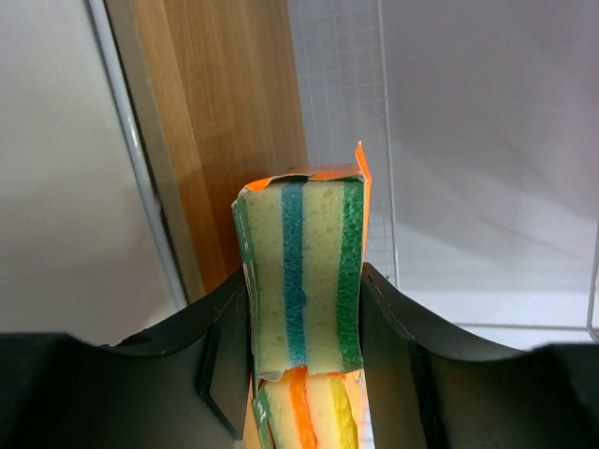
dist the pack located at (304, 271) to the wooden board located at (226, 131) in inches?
3.4

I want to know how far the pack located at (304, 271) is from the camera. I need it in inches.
4.8

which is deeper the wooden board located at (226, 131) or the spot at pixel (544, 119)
spot at pixel (544, 119)

